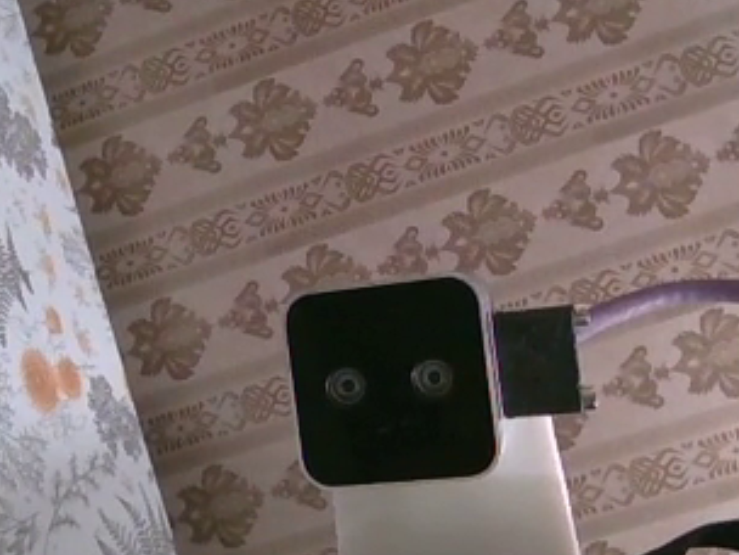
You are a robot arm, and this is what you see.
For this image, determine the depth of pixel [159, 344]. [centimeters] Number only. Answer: 77.0
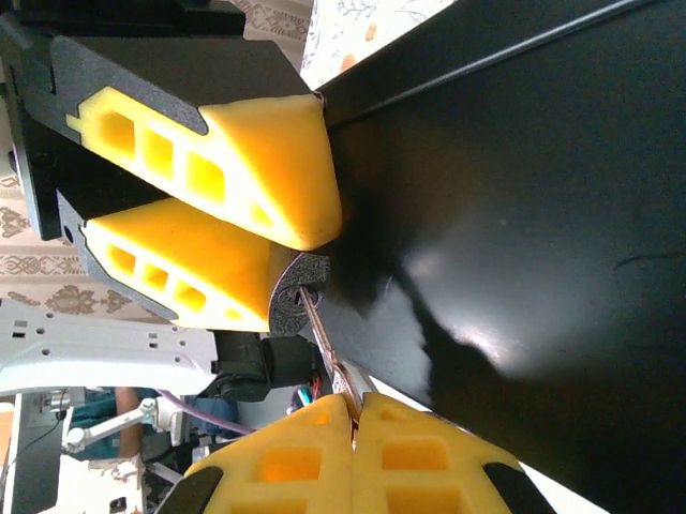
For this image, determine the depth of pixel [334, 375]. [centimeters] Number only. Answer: 9.1
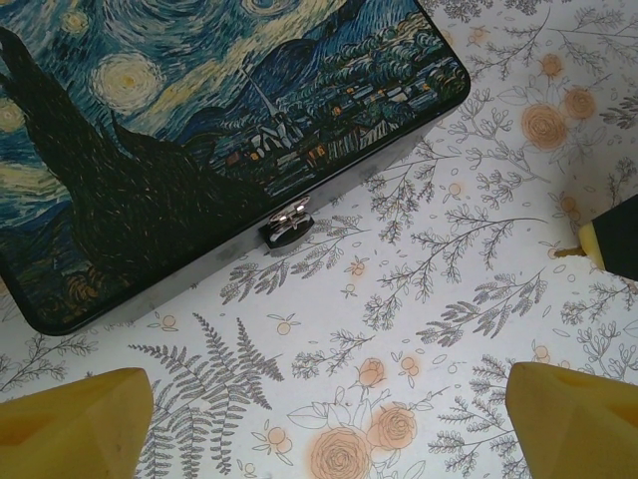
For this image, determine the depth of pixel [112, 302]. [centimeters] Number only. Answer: 16.6
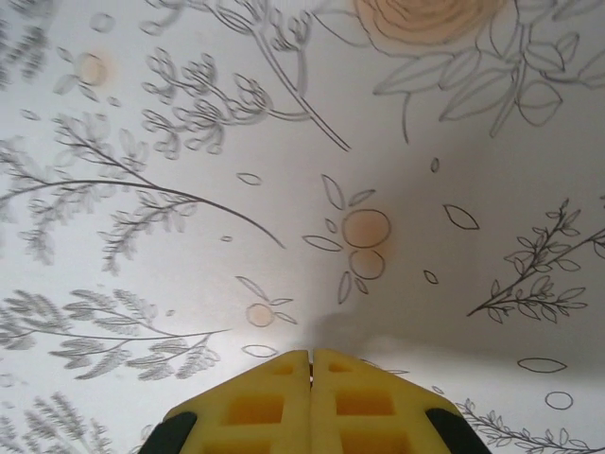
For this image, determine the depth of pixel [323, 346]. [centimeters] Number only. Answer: 11.1
